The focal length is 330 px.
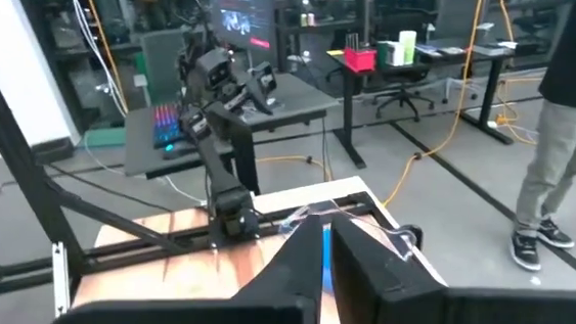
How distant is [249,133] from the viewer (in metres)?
1.181

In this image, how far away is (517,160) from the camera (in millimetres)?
2642

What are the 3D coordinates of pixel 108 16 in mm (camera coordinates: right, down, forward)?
(-1738, -1409, 3252)

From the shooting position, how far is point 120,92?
3443mm

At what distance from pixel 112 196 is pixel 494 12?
13.461 ft

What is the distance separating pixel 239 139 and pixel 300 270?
1.121 m

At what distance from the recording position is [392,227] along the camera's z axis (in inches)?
31.87

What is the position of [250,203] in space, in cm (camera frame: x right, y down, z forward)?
(-8.9, 10.0, 78.7)

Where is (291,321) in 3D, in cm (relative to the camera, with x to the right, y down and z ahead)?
(0.0, 1.7, 3.4)

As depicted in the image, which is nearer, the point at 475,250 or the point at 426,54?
the point at 475,250

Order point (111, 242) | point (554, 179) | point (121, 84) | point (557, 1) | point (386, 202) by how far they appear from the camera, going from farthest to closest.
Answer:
point (557, 1) > point (121, 84) > point (386, 202) > point (554, 179) > point (111, 242)

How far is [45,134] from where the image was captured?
10.891 ft

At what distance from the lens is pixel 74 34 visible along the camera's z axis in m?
3.264

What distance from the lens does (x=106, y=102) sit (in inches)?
143.15

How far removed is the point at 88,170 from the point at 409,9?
3.595 metres

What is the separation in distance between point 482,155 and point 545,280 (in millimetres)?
1309

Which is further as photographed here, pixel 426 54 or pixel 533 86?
pixel 533 86

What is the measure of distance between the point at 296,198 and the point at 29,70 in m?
3.372

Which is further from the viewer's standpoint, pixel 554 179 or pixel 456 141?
pixel 456 141

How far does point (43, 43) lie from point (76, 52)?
0.860 feet

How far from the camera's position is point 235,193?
2.507 feet

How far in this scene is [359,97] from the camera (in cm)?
395.2

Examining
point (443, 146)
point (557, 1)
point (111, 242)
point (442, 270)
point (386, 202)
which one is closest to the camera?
point (111, 242)
